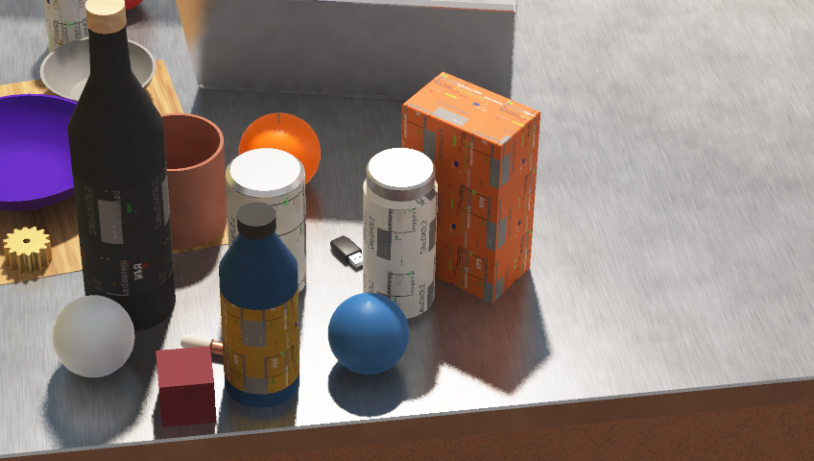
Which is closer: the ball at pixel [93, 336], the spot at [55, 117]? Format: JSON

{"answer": "ball at pixel [93, 336]"}

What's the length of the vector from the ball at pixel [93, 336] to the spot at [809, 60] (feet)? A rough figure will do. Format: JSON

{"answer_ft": 3}

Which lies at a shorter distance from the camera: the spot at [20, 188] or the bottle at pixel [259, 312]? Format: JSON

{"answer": "bottle at pixel [259, 312]"}

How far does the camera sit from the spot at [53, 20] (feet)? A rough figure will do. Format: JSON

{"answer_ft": 7}

